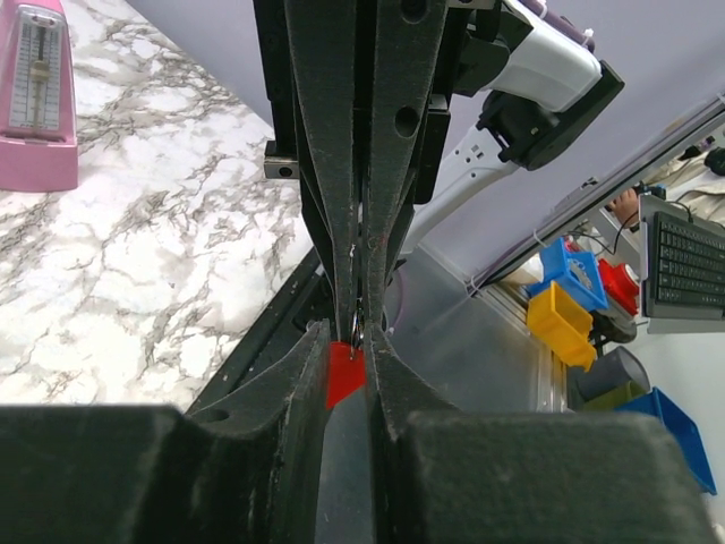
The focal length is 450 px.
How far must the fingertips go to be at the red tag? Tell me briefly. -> 0.014 m, roughly.
